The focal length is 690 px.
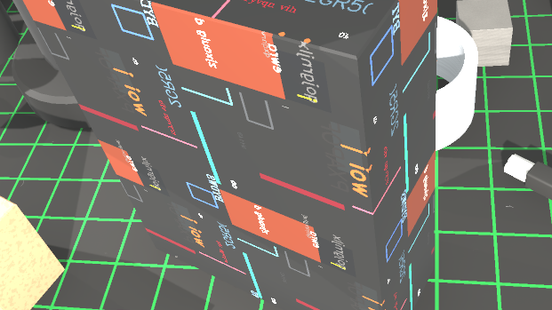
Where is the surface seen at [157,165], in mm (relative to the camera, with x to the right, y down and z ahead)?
(-61, 5, 352)

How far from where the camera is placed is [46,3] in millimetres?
289

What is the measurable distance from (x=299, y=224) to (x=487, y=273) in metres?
0.147

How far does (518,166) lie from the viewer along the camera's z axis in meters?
0.434

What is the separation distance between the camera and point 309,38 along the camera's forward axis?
8.69 inches

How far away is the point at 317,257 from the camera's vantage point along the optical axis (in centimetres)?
33.0

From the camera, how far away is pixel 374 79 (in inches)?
9.04

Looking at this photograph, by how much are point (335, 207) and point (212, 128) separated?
0.202 feet

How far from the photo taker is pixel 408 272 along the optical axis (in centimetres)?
35.7

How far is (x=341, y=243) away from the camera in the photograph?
30.7 cm

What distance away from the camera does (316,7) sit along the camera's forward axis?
23.0 centimetres

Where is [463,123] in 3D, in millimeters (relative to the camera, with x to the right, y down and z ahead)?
(126, -21, 465)

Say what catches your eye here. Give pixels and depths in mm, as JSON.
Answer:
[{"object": "block", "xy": [487, 28], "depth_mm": 484}]
